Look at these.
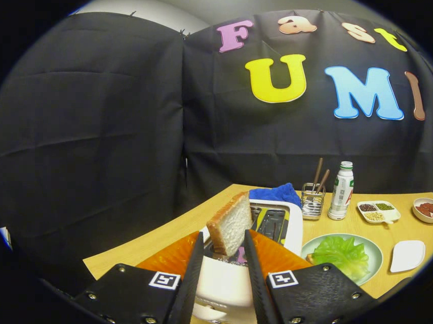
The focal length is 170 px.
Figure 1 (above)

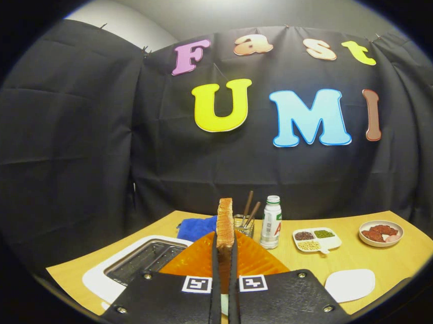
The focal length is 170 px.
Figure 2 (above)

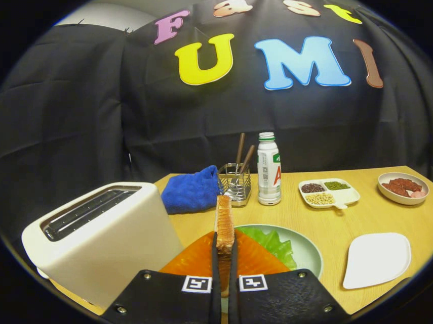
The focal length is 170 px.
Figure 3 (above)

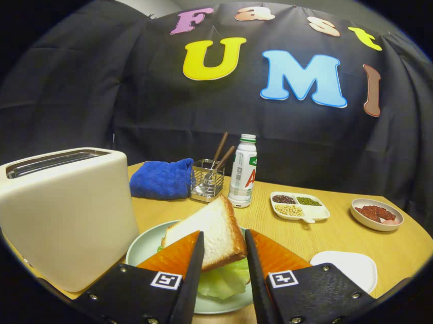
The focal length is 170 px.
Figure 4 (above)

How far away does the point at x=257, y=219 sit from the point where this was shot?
approximately 35.7cm
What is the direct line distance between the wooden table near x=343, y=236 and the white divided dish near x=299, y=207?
approximately 15.9cm
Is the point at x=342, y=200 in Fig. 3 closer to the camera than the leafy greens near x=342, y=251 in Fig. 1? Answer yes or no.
no
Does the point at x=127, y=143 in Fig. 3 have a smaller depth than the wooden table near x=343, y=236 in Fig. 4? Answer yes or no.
no
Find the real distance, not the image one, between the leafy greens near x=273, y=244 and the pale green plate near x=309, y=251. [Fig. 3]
approximately 6.2cm
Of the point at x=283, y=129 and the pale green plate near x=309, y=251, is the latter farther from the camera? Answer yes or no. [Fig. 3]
no
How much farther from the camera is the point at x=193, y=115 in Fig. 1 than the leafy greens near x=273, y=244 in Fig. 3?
77.1cm
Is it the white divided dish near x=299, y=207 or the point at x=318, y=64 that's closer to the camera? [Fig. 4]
the white divided dish near x=299, y=207
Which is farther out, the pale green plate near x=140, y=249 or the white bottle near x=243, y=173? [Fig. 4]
the white bottle
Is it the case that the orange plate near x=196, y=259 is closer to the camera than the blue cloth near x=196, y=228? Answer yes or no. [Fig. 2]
yes
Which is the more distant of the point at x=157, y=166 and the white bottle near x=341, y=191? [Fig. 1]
the point at x=157, y=166
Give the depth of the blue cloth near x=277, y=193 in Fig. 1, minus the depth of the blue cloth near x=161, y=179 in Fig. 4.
9.8cm
